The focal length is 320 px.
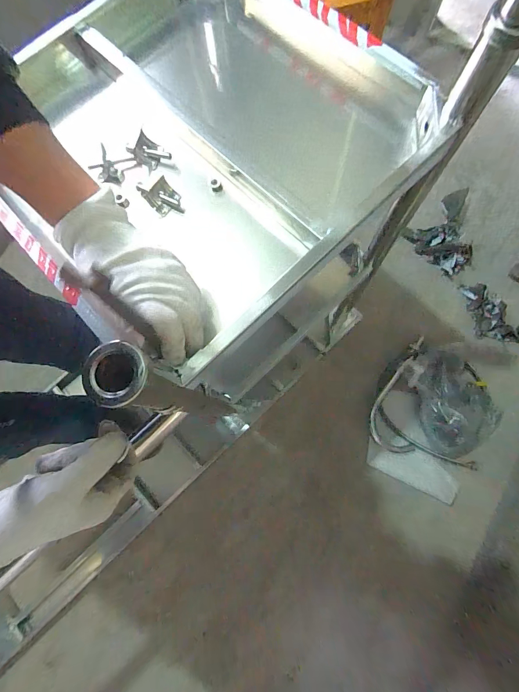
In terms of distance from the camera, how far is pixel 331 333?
0.951 m

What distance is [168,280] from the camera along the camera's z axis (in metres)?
0.261

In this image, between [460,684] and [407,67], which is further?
[460,684]

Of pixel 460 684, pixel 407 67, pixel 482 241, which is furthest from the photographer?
pixel 482 241

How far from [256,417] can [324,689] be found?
2.715 ft

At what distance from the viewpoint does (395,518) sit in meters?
0.928

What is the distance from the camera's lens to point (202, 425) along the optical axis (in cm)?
89.0

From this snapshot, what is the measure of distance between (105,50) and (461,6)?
183.9 cm

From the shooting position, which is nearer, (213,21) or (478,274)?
(213,21)

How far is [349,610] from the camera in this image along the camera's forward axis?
2.842 feet

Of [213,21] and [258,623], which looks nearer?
[213,21]

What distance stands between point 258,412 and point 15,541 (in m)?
0.687

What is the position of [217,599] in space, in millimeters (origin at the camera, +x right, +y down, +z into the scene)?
(-104, 638, 810)

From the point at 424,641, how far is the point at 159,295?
112.4 centimetres

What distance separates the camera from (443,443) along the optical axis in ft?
2.794

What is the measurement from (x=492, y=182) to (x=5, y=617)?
74.53 inches

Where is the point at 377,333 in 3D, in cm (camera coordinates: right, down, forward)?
(35.0, -3.7, 95.5)

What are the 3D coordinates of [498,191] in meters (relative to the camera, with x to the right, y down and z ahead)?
(0.788, -0.507, 1.061)

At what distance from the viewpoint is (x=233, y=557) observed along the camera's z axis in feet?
2.811

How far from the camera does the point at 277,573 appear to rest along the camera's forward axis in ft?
2.747

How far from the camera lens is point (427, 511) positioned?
909mm

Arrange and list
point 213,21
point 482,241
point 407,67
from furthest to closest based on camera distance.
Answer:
point 482,241, point 213,21, point 407,67

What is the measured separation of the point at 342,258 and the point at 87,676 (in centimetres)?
120.8
